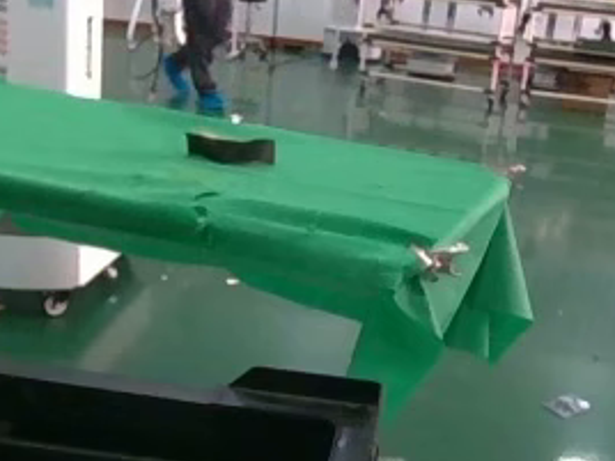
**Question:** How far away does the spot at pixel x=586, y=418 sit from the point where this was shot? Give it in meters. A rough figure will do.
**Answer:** I'd estimate 2.26 meters.

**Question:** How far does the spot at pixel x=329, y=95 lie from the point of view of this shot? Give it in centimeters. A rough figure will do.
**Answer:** Around 584 centimeters.

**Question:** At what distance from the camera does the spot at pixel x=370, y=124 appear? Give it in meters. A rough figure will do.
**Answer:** I'd estimate 5.15 meters.

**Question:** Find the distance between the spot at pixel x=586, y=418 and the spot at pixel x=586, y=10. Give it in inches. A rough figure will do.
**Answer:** roughly 168 inches

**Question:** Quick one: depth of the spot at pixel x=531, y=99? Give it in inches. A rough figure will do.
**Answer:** 247 inches from the camera.

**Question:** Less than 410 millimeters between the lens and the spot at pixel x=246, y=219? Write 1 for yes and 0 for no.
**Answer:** 0

